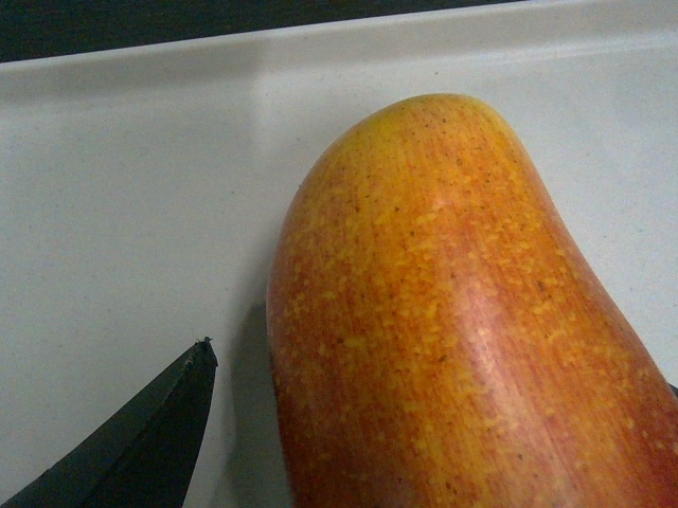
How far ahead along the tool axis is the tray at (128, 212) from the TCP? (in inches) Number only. 1.5
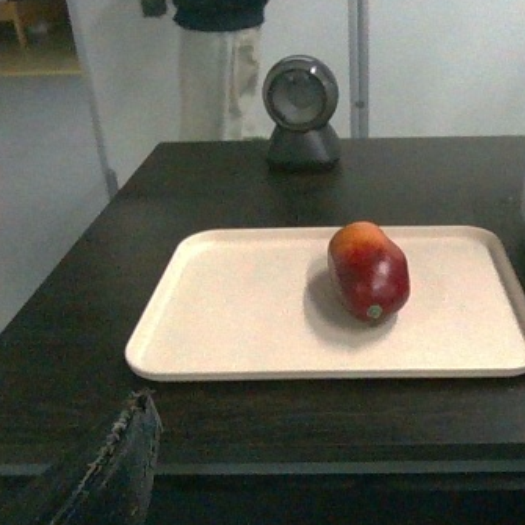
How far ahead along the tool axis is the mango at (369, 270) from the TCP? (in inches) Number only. 13.2
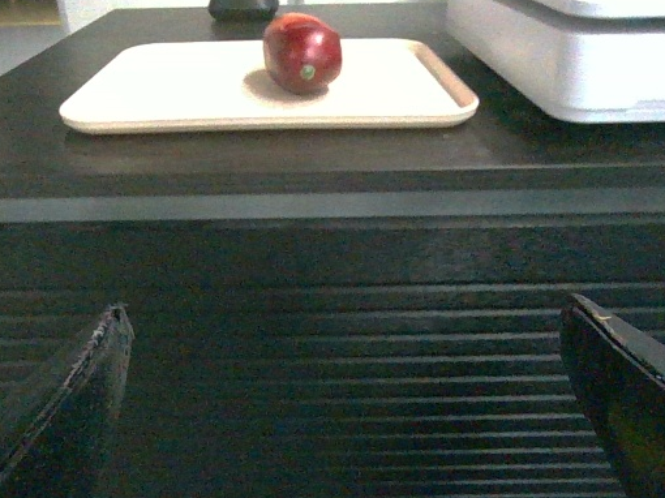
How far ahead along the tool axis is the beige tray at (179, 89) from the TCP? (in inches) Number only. 14.7
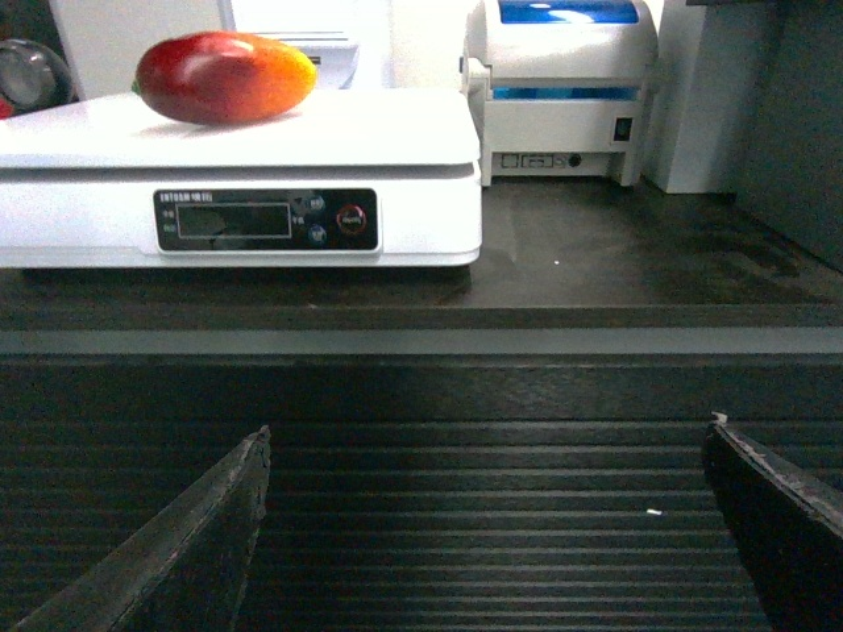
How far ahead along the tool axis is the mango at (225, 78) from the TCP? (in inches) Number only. 11.5
